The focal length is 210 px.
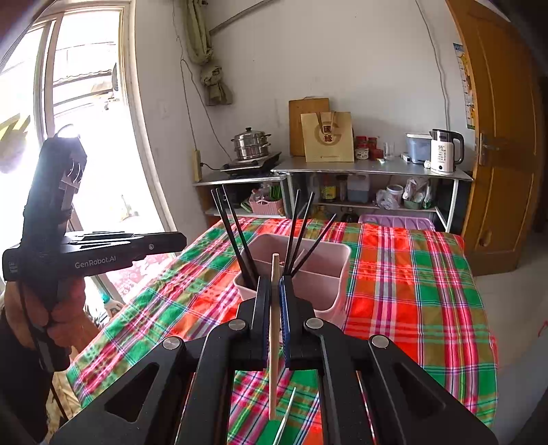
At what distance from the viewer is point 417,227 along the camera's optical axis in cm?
111.9

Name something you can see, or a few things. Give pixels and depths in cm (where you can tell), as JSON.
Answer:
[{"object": "pale wooden chopstick", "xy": [274, 325]}, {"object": "window", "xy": [86, 119]}, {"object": "pink divided utensil holder", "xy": [329, 281], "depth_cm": 25.3}]

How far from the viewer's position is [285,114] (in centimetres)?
144.5

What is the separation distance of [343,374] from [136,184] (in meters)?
1.670

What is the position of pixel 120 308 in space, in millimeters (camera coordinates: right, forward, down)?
(-959, 1009, 496)

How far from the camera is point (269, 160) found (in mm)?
1377

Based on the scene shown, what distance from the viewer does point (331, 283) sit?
0.831 feet

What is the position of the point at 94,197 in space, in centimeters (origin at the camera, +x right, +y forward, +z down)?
(-288.5, 248.4, -52.1)

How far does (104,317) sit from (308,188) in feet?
5.352

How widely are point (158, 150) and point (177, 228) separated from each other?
57.6 centimetres

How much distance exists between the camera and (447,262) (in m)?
0.358

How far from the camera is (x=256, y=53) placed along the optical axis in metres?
1.236

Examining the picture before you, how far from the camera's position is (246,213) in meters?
1.469

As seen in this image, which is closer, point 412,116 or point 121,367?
point 121,367

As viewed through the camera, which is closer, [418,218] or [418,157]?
[418,157]

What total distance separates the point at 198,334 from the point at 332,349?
345 mm

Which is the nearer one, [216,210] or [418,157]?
[418,157]

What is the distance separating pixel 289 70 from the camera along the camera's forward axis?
4.086 ft
